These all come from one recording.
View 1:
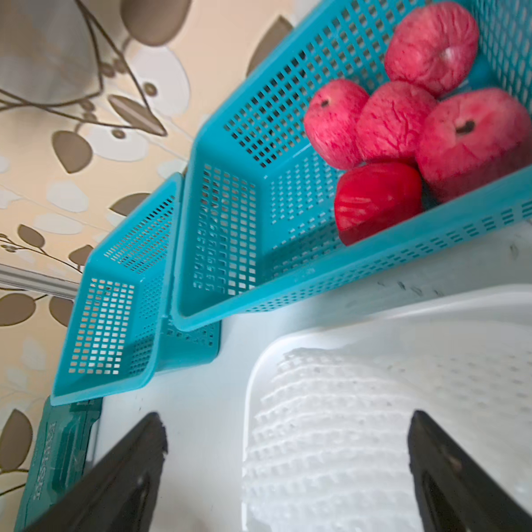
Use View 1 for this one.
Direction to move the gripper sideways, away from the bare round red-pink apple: left.
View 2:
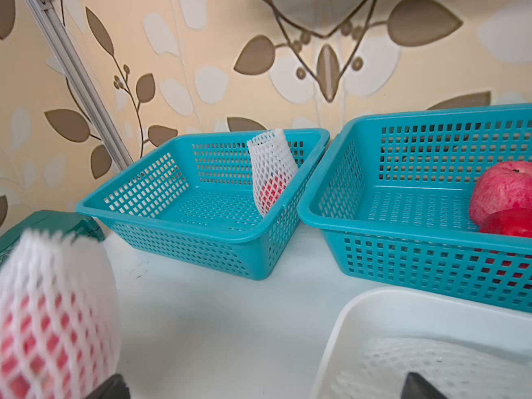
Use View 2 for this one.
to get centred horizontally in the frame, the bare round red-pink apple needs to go left.
